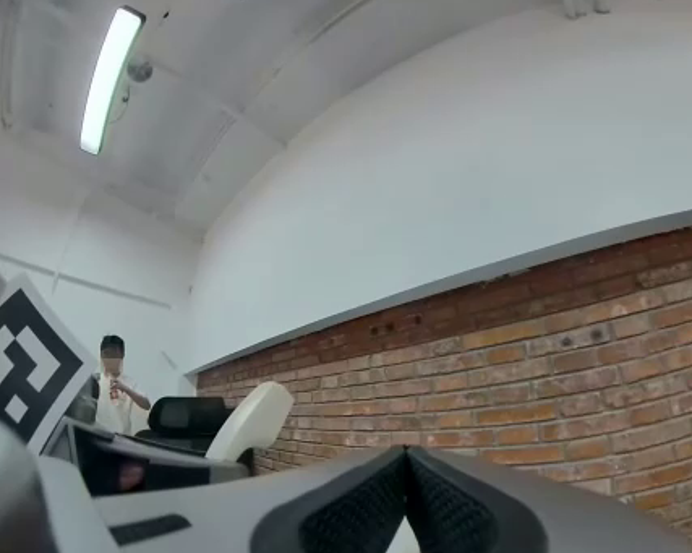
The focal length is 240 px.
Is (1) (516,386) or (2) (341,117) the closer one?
(1) (516,386)

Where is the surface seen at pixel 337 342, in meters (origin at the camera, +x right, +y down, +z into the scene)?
(-0.041, 0.288, 1.058)

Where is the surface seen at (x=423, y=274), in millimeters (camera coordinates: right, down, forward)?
(224, -9, 695)

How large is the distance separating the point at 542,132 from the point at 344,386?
1163mm

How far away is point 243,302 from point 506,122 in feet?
5.20

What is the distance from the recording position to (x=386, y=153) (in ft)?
3.44

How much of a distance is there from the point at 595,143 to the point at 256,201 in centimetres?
209.6

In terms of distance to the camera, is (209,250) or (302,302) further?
(209,250)

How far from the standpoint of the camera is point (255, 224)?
183.4 centimetres

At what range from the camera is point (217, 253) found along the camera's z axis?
2.37m

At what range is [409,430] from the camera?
0.68m

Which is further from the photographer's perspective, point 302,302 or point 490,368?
point 302,302

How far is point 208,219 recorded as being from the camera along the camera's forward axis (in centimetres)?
301.0

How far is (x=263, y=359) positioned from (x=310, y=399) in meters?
0.54

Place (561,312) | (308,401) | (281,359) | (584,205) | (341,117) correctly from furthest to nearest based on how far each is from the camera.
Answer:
(341,117) → (281,359) → (308,401) → (561,312) → (584,205)

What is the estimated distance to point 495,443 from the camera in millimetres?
488

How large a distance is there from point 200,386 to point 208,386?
331mm

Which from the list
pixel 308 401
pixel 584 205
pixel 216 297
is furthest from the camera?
pixel 216 297

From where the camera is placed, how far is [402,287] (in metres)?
0.73

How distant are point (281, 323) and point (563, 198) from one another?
1.16 meters

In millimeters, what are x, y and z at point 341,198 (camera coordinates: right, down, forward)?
(-28, -355, 1144)

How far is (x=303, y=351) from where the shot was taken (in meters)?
1.21

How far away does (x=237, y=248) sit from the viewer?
1.95 metres
